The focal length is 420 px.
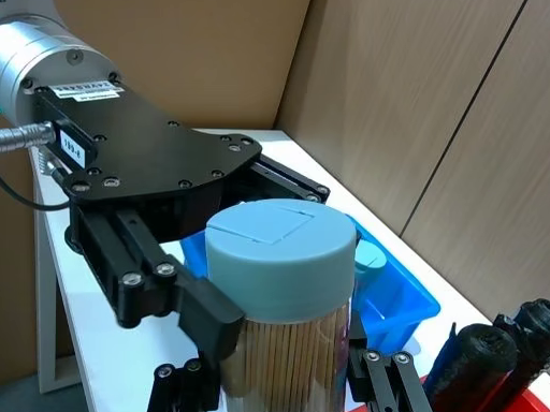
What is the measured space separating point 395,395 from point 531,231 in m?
0.479

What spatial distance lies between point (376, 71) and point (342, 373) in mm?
642

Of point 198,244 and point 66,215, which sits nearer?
point 198,244

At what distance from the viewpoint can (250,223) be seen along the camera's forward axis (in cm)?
13.0

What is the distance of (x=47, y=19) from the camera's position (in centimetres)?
21.7

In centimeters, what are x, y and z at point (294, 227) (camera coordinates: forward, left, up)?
(12.8, -0.6, -0.7)

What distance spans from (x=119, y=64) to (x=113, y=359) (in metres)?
0.498

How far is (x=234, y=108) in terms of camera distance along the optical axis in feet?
2.813

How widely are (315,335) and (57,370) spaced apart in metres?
1.037

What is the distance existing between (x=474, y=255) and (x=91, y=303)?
489mm

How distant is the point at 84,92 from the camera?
7.63 inches

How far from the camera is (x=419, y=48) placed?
2.057 ft

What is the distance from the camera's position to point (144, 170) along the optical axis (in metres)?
0.155

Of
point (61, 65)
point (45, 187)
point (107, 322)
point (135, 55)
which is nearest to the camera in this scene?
point (61, 65)

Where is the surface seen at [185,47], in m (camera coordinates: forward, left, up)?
(0.727, 0.156, 0.276)

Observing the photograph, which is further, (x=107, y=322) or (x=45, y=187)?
(x=45, y=187)

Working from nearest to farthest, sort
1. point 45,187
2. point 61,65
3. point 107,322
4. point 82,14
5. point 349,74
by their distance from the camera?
1. point 61,65
2. point 107,322
3. point 45,187
4. point 82,14
5. point 349,74

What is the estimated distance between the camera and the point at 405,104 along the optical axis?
0.657 meters

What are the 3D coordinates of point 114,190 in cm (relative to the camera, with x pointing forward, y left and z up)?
(14.1, 5.4, 0.5)

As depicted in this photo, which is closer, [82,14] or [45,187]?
[45,187]

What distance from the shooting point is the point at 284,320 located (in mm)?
116

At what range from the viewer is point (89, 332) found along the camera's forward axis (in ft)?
1.289

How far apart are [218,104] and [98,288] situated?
492 mm
